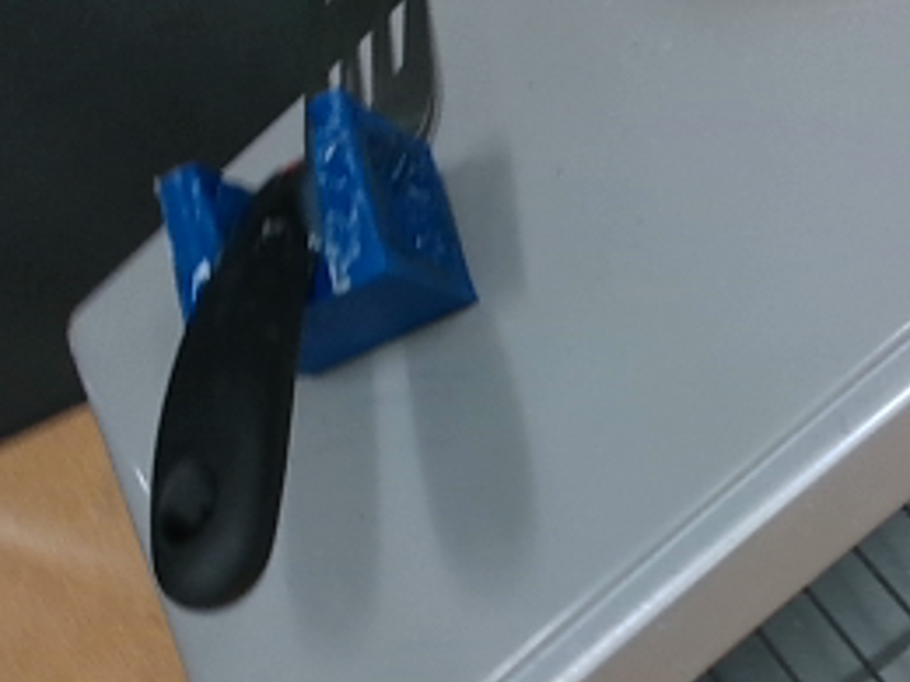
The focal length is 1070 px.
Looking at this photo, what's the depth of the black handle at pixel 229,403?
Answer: 7.1 inches
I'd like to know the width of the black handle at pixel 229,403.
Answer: 0.9 inches
